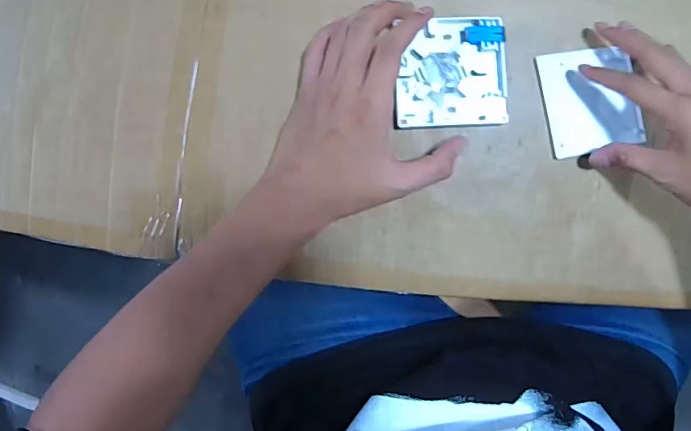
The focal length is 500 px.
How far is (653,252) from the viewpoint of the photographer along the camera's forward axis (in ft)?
1.25

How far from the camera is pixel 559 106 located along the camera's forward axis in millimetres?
372

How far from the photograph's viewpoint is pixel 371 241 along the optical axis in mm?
407

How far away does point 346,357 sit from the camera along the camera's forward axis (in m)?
0.43

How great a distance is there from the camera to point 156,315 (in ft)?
0.97

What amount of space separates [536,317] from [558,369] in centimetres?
5.9

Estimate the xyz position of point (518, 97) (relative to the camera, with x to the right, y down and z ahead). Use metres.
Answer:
(0.138, -0.096, 0.378)

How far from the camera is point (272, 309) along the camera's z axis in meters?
0.46

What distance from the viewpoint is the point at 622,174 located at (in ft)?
1.24

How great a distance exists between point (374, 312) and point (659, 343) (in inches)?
11.67

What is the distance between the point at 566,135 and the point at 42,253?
1206 millimetres

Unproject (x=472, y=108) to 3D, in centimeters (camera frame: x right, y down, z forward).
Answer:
(10.0, -8.6, 38.1)

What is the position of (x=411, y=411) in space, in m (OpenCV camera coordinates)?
(0.048, 0.157, 0.376)

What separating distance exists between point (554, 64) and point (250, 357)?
1.267 ft

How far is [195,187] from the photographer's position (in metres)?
0.41

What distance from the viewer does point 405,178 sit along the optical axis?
0.35m
